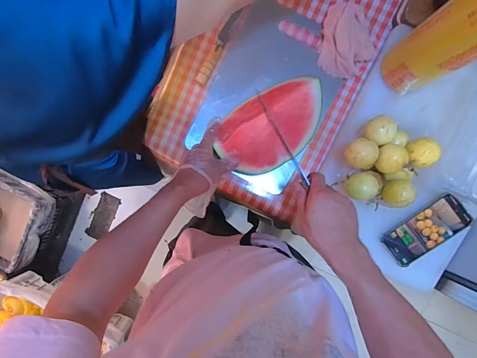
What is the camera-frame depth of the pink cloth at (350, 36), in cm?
56.2
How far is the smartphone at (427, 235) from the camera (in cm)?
57.0
